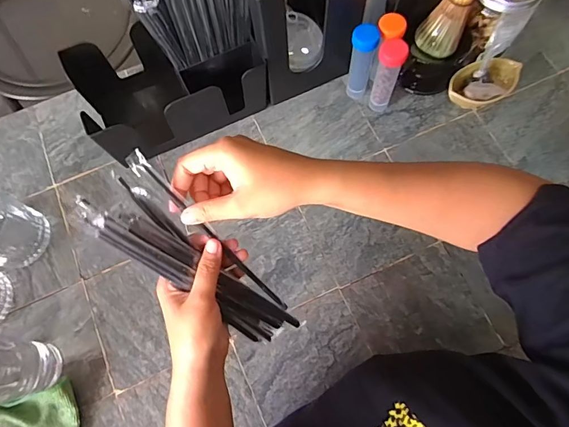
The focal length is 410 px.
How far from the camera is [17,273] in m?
0.546

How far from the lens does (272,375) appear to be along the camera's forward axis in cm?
48.7

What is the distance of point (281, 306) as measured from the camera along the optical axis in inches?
15.99

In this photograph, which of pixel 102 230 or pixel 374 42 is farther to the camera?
pixel 374 42

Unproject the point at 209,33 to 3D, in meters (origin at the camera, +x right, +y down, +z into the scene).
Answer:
(-0.090, -0.217, 0.492)

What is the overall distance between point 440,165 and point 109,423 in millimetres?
464

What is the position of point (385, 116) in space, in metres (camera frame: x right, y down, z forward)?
(0.150, -0.143, 0.598)

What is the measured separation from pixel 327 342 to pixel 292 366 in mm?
51

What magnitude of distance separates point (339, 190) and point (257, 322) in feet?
0.534

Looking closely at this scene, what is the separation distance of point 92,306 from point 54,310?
4.8cm

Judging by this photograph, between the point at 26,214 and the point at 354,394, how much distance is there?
0.465 metres

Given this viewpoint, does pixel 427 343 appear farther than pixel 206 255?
Yes

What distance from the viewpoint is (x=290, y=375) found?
486mm

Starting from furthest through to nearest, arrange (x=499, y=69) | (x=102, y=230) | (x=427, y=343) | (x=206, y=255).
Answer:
1. (x=499, y=69)
2. (x=427, y=343)
3. (x=206, y=255)
4. (x=102, y=230)

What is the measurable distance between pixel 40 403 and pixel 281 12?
52.4 cm

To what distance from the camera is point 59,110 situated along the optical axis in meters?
0.628

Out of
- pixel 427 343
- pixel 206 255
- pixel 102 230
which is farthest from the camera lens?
pixel 427 343

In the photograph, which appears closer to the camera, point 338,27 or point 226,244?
point 226,244

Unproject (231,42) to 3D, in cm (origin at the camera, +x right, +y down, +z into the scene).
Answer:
(-6.8, -22.0, 52.3)

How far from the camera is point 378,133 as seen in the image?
0.590 metres

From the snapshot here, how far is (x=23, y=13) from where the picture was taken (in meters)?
1.200

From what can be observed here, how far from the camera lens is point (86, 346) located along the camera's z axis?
1.663 ft

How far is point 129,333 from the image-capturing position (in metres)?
0.510
